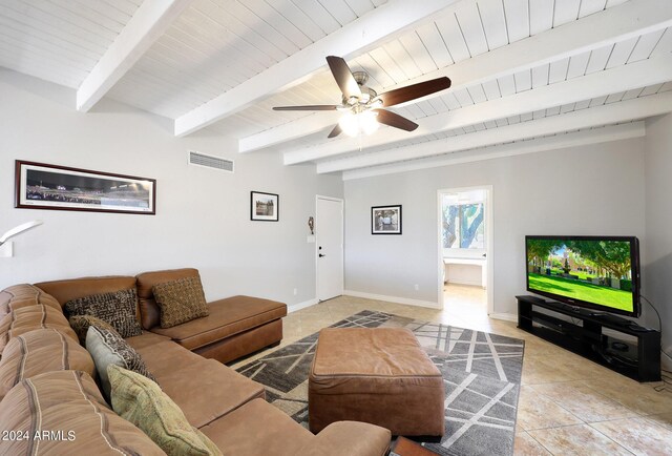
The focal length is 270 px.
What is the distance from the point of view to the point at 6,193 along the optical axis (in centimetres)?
212

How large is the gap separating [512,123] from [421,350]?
9.73 feet

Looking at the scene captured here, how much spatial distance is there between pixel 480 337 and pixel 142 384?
355 cm

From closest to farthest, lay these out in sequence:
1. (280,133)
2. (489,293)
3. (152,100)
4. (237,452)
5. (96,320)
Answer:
(237,452) < (96,320) < (152,100) < (280,133) < (489,293)

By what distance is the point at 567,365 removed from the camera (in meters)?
2.67

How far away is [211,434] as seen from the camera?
3.87 feet

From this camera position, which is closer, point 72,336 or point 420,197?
point 72,336

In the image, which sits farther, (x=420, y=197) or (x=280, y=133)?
(x=420, y=197)

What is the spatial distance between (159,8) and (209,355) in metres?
2.50

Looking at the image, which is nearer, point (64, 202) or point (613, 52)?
point (613, 52)

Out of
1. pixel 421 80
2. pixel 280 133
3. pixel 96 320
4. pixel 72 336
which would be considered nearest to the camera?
pixel 72 336

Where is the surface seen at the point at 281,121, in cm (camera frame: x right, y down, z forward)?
(-62, -123, 314)

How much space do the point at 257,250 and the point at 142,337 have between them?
1.92 meters

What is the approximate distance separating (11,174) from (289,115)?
234cm

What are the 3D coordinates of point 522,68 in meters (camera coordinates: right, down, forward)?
(1.26, -1.07, 1.84)

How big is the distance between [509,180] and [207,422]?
4.57 metres

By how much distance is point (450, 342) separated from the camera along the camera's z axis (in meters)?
3.26

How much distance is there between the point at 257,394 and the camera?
149cm

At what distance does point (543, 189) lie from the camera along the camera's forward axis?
383 cm

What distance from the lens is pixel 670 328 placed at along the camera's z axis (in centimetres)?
262

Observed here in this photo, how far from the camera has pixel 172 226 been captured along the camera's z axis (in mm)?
3064

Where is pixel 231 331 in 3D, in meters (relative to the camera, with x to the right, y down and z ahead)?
(-0.99, 0.98, 2.57)

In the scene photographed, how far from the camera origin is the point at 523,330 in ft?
11.8
